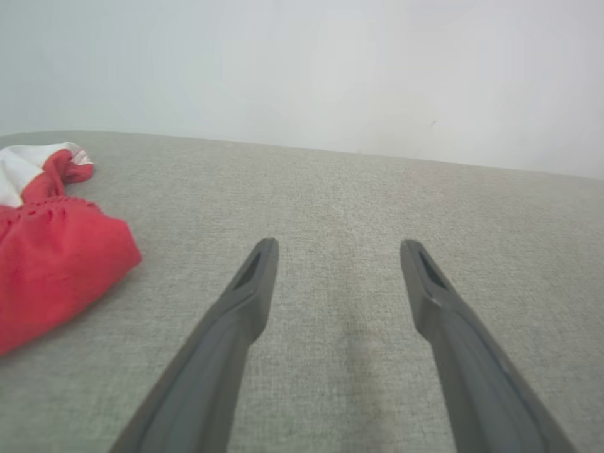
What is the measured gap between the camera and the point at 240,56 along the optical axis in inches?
17.60

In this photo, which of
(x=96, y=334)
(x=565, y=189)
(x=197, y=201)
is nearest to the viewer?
(x=96, y=334)

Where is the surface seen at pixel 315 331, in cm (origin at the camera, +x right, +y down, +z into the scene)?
(0.7, 4.9, 13.8)

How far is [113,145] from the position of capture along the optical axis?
303 mm

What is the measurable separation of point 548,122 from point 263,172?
1.799 feet

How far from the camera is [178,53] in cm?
44.4

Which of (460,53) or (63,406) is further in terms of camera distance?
(460,53)

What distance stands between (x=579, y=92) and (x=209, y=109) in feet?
2.04

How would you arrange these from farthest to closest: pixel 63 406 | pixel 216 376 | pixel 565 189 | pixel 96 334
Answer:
1. pixel 565 189
2. pixel 96 334
3. pixel 63 406
4. pixel 216 376

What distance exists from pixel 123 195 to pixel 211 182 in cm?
6.1

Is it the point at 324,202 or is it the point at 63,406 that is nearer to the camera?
the point at 63,406

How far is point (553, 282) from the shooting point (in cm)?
17.3

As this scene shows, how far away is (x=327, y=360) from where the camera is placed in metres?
0.13

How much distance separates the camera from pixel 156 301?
14.8 centimetres

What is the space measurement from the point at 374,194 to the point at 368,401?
0.17 metres

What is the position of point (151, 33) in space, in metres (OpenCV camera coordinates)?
(-0.203, -0.262, 0.429)

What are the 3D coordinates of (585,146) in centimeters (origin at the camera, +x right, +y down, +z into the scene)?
(54.4, -15.6, 52.6)

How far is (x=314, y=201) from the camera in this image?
9.01 inches

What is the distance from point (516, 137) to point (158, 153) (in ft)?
1.89

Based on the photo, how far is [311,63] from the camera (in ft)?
1.49

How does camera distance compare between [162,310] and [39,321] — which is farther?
[162,310]

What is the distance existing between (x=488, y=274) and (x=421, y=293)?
12.6 cm

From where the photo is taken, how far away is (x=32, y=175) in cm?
19.9
